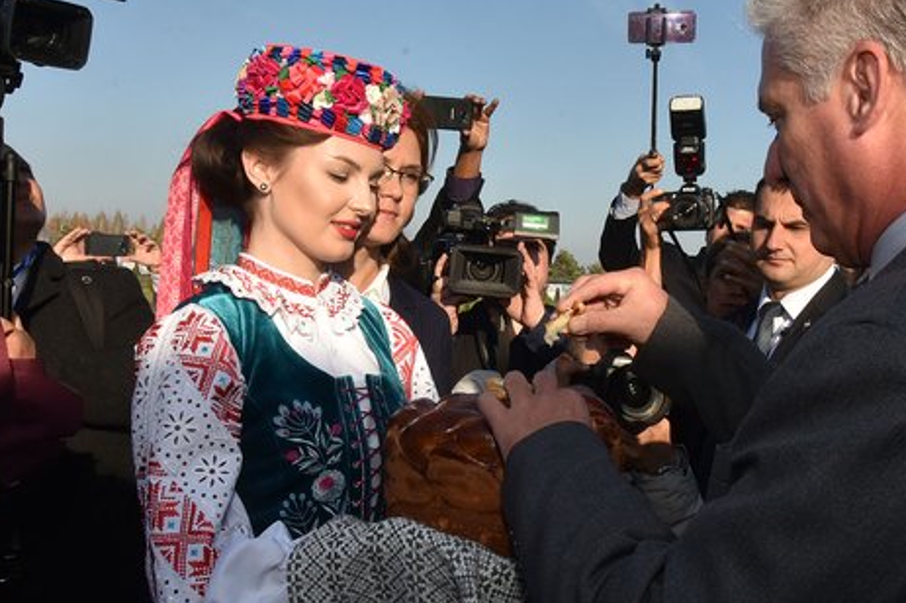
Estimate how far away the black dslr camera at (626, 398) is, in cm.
197.6
